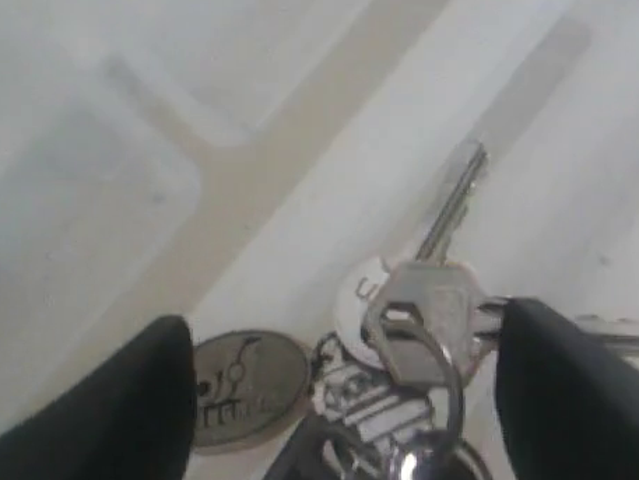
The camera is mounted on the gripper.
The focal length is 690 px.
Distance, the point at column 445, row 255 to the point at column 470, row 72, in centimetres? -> About 7.7 centimetres
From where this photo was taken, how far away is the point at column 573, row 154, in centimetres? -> About 22.8 centimetres
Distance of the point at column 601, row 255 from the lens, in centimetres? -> About 21.0 centimetres
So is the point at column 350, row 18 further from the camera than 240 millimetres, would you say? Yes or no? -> Yes
